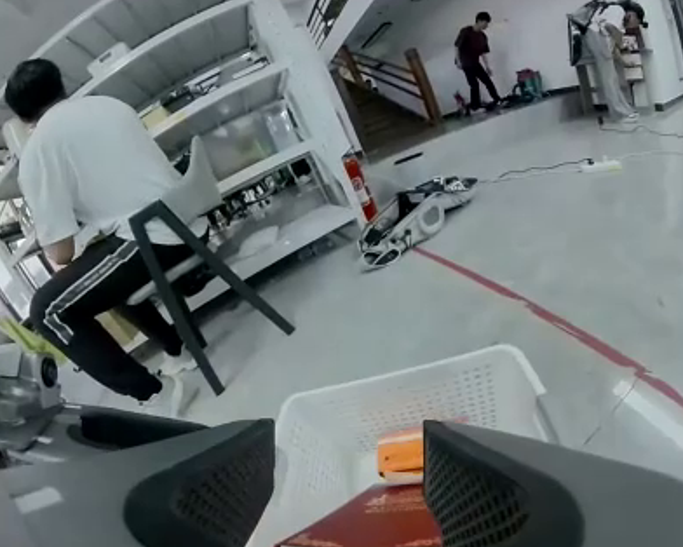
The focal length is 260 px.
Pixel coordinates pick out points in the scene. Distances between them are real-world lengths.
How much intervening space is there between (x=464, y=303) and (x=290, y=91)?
1606 mm

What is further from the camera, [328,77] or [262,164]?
[328,77]

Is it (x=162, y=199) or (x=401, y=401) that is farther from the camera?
(x=162, y=199)

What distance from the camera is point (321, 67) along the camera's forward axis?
3030 mm

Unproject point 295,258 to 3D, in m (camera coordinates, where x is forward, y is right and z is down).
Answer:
(1.712, -0.302, -0.098)

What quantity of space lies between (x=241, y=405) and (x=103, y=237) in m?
0.659

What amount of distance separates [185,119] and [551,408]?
5.006 feet

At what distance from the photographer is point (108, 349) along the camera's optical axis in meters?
0.606

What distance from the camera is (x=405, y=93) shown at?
407.0cm

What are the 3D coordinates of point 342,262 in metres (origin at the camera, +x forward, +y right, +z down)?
(1.331, 0.004, -0.057)

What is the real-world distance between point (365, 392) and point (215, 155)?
126.2cm

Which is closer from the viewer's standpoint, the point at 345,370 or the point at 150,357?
the point at 345,370

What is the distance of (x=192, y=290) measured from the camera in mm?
1400

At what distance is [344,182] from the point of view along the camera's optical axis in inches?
53.14

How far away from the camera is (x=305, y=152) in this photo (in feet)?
4.106

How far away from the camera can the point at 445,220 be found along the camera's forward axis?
48.59 inches

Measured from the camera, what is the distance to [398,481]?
1.000ft
